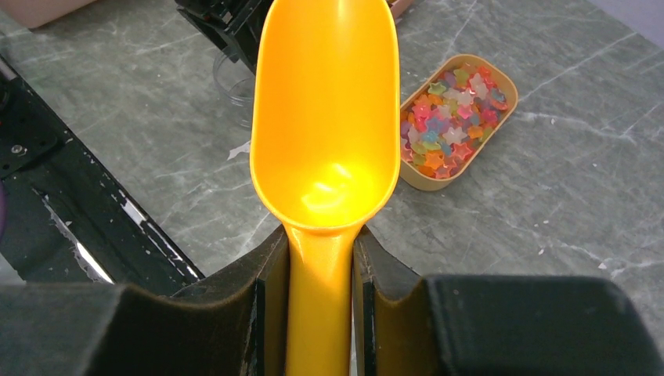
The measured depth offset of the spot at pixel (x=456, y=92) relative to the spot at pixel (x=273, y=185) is 289 millimetres.
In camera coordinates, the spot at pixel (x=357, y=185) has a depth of 151 millimetres.
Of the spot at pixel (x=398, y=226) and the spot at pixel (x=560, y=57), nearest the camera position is the spot at pixel (x=398, y=226).
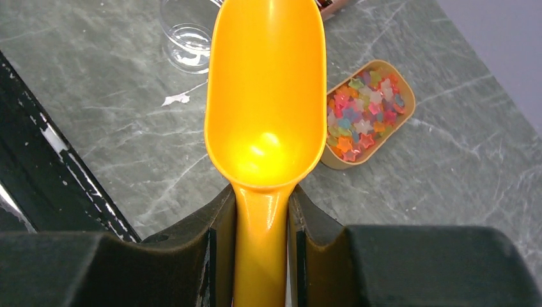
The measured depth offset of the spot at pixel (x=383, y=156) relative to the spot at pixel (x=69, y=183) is 148 millimetres.
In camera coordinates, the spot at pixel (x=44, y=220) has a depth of 263 millimetres.
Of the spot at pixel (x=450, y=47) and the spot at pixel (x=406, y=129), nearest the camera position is the spot at pixel (x=406, y=129).
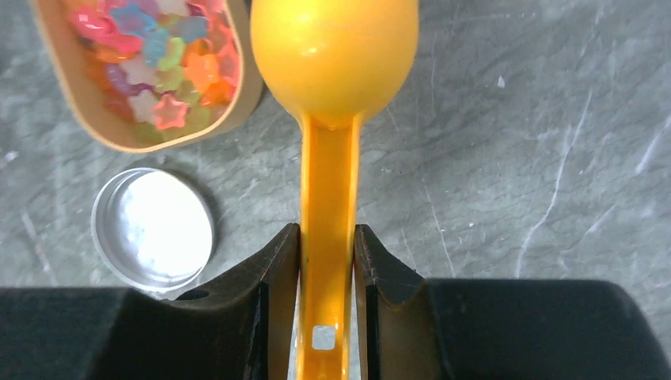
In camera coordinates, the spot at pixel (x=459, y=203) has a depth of 218 millimetres.
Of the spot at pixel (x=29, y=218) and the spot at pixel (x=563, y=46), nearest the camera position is the spot at pixel (x=563, y=46).
